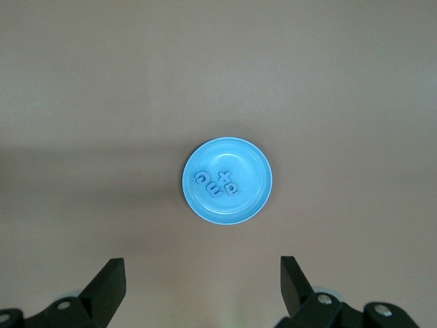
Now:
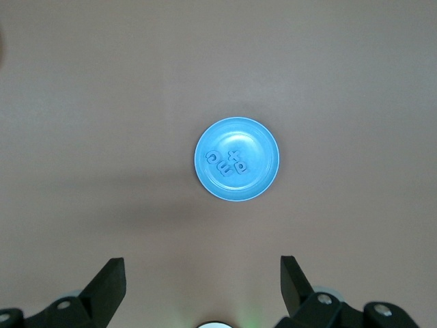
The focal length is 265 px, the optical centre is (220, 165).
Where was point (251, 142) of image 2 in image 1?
[243, 162]
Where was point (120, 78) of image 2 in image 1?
[100, 90]
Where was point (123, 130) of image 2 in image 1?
[104, 147]
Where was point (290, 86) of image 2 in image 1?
[286, 104]
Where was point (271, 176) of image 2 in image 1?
[263, 199]
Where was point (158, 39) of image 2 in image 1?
[143, 49]
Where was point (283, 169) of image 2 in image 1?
[276, 190]
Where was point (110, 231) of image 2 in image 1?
[91, 255]
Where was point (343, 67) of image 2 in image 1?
[341, 86]
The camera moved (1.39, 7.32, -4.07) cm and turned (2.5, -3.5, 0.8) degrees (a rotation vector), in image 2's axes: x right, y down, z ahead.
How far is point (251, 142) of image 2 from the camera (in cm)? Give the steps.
In image 1: (243, 162)
Lens distortion: small
With the camera's turn undone = (243, 162) rotated by (-2.5, 3.5, -0.8) degrees = (259, 173)
Parallax in y = 173 − 142 = 31 px
Pixels from centre = 173 − 165 = 8 px
Depth = (focal length × move down − pixels from centre × move ahead) / parallax = (265 × 7.32 − 8 × (-4.07)) / 31 = (1939.8 − (-32.56)) / 31 = 1972.36 / 31 = 63.6 cm
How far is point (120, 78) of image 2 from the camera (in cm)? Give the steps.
In image 1: (100, 90)
Lens distortion: small
With the camera's turn undone = (100, 90) rotated by (-2.5, 3.5, -0.8) degrees = (119, 106)
Parallax in y = 106 − 78 = 28 px
Pixels from centre = 106 − 165 = -59 px
Depth = (focal length × move down − pixels from centre × move ahead) / parallax = (265 × 7.32 − (-59) × (-4.07)) / 28 = (1939.8 − 240.13) / 28 = 1699.67 / 28 = 60.7 cm
